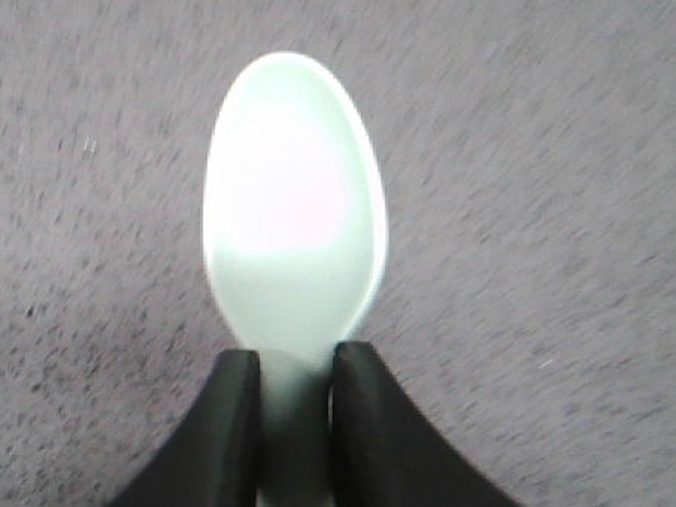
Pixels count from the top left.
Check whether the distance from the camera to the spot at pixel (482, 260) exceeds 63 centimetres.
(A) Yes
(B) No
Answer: B
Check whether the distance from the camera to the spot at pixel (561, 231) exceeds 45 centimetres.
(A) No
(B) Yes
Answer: A
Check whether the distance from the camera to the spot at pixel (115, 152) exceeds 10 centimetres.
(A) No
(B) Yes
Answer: B
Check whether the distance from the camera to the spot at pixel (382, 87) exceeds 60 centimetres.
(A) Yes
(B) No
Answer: B
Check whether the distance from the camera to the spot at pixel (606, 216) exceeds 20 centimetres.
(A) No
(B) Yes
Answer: B
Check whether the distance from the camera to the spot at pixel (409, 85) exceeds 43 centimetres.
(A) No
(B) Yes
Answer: A
